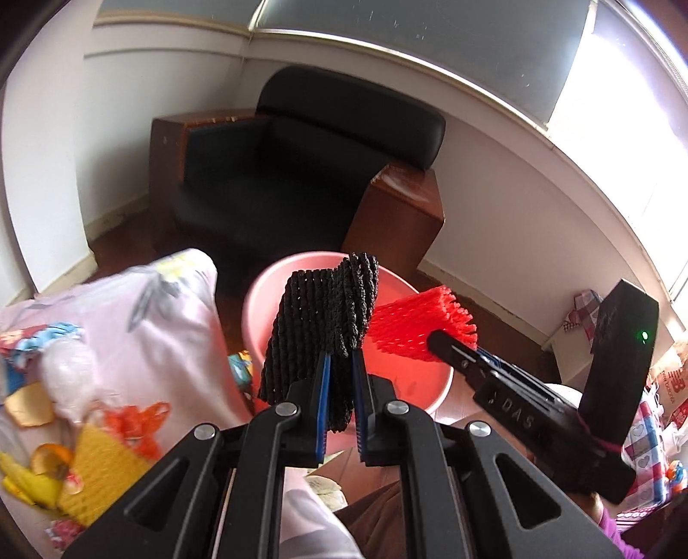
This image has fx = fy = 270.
Checking: how far is the spot at pixel [436, 189] from my camera right now in centimeters? Format: JSON
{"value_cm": 73.1}
Has the spot at pixel [466, 181] got more than 70 centimeters of space between it and the camera? Format: JSON
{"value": true}
I want to know how far the spot at pixel [189, 196] is from the camera. (Unit: centimeters) Format: JSON
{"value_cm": 64.4}
How far is the spot at pixel [382, 366] from me, looking through this camera in centimeters? Format: JSON
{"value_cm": 36.2}
